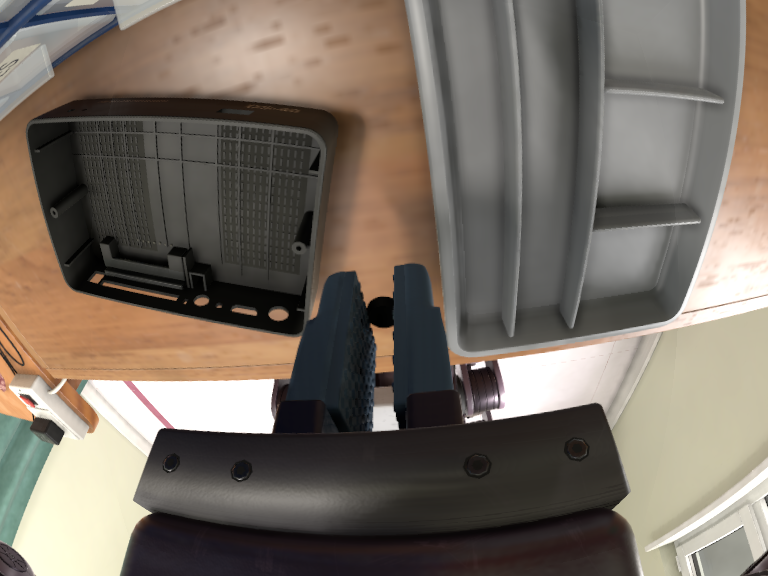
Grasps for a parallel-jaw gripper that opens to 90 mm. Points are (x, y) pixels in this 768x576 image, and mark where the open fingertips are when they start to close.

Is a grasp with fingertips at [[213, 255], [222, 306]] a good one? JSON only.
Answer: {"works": true}

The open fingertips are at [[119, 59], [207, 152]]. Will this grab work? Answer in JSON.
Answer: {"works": false, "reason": "blocked"}

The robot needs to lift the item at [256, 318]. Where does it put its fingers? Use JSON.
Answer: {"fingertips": [[168, 138], [195, 66]]}

